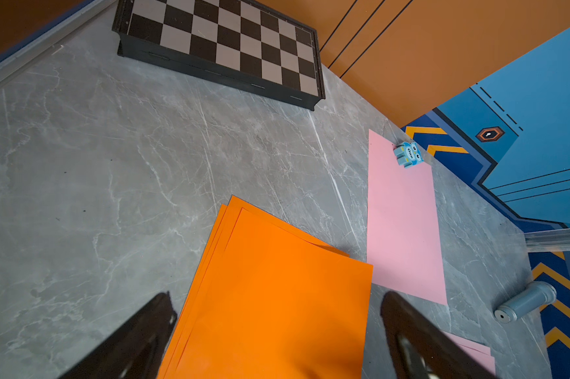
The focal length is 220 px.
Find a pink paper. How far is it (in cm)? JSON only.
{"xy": [404, 251], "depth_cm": 41.7}
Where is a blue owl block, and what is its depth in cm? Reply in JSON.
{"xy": [406, 152], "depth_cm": 48.9}
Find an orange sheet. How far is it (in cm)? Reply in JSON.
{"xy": [282, 315], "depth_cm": 28.4}
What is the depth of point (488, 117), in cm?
47.0
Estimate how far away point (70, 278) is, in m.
0.21
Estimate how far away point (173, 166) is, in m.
0.28
